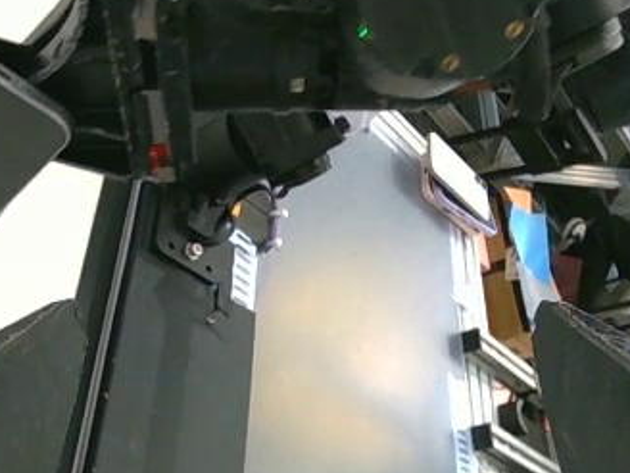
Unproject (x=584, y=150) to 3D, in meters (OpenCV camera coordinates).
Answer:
(0.730, -0.231, 2.031)

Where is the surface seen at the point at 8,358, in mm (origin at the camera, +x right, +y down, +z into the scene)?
(-46, 18, 113)

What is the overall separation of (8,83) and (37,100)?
0.012 meters

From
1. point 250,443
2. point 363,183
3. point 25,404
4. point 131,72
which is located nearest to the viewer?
point 25,404

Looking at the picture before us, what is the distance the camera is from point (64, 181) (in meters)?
0.525

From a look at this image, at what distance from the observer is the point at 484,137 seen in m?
2.201

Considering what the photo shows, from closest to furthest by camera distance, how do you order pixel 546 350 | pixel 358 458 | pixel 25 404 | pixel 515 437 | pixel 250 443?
1. pixel 25 404
2. pixel 546 350
3. pixel 250 443
4. pixel 358 458
5. pixel 515 437

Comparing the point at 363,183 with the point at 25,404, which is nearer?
the point at 25,404

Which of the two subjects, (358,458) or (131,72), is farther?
(358,458)

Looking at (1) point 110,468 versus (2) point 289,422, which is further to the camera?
(2) point 289,422

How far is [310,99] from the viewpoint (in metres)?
0.296

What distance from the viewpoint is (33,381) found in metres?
0.123

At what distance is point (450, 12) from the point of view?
0.223 metres

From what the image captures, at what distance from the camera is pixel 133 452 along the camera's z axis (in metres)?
0.488

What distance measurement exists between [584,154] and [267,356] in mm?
1654

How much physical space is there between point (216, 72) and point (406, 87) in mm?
78

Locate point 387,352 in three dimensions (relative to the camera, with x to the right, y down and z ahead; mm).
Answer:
(76, 122, 799)

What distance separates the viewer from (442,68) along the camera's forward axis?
0.752 ft

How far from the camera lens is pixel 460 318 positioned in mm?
985

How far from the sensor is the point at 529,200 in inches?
130.00

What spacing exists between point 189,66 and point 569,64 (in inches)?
6.11

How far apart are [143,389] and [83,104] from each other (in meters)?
0.263

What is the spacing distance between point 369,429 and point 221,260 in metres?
0.230
